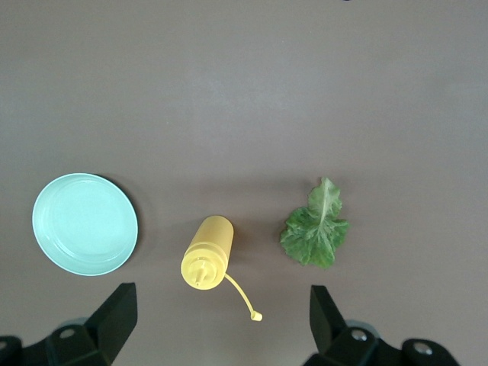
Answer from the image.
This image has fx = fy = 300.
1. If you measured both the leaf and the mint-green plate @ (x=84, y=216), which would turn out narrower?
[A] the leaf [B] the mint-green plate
A
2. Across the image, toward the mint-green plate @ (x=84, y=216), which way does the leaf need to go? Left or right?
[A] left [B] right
A
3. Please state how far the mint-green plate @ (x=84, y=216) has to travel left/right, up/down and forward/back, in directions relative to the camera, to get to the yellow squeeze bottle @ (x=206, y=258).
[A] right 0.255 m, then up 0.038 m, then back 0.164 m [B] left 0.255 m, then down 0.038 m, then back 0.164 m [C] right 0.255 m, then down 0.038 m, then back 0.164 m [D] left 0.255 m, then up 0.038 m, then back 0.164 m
C
